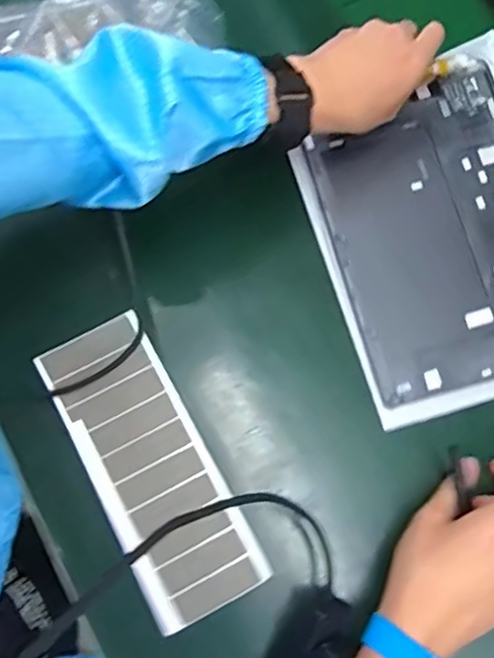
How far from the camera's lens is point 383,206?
507mm

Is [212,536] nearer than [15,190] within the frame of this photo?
No

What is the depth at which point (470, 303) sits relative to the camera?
48.5cm

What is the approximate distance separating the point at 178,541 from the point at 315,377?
15.4 centimetres

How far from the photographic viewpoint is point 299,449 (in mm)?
461

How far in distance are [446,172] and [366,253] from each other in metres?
0.10

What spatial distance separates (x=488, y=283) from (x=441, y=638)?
263 mm

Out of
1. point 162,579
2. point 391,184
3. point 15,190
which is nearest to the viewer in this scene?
point 15,190

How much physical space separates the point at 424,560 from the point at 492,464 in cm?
10.3

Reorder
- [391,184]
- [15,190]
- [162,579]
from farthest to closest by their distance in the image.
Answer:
[391,184] > [162,579] > [15,190]

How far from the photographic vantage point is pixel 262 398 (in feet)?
1.55

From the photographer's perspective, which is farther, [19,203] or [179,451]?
[179,451]

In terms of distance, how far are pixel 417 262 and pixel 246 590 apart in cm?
27.6

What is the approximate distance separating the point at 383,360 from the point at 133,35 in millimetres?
270

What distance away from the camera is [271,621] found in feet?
1.45

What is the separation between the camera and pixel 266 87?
1.386 ft

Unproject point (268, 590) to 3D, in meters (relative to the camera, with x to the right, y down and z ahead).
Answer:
(0.016, 0.188, 0.448)

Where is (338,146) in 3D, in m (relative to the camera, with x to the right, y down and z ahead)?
(0.073, -0.145, 0.520)

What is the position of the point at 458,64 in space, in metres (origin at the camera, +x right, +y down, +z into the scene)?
(0.162, -0.201, 0.496)

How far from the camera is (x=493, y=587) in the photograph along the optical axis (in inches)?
14.75

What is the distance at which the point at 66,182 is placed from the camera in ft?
1.29

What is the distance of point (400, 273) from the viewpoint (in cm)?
49.3
